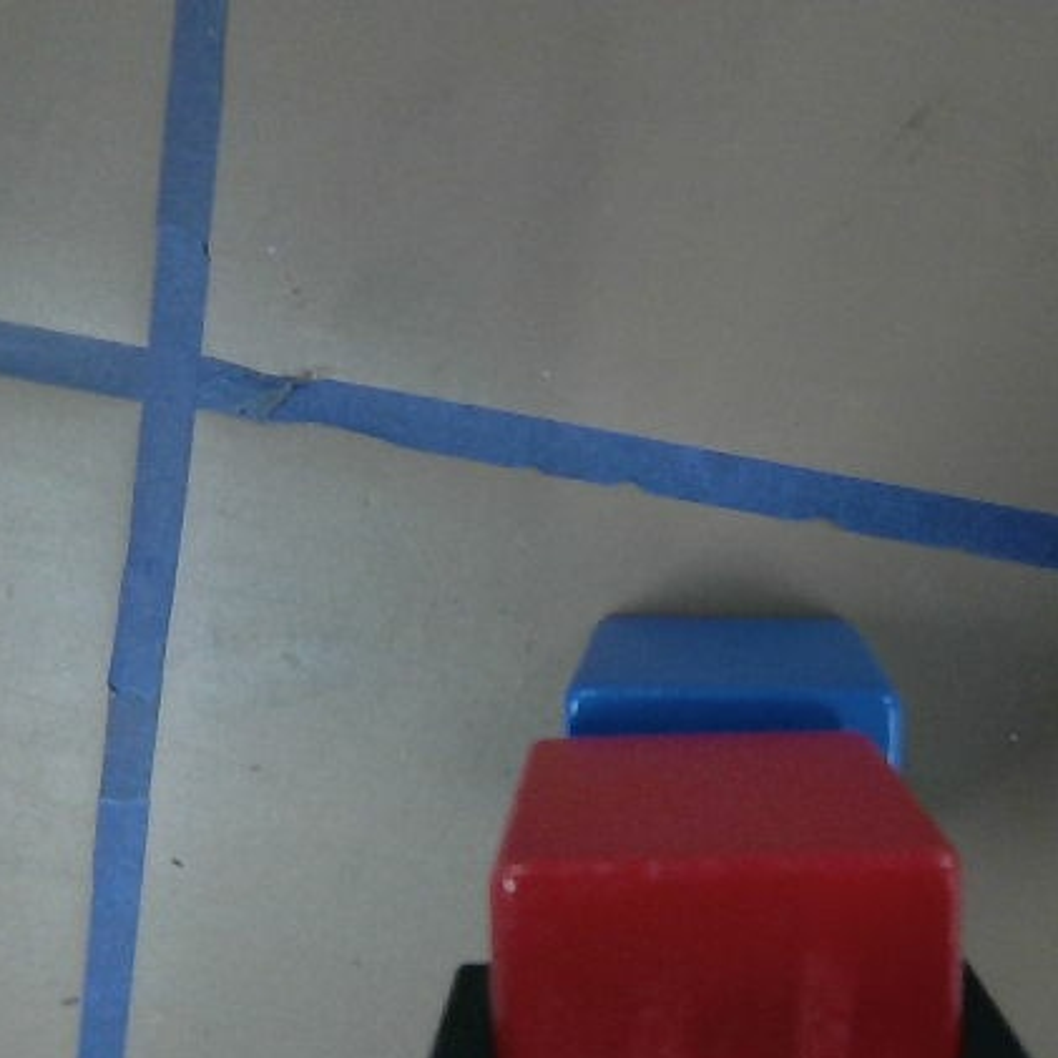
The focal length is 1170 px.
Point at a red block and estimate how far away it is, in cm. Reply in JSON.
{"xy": [727, 910], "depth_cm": 12.1}
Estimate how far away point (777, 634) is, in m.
0.206
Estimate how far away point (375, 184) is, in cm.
20.7
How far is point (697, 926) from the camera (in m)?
0.121
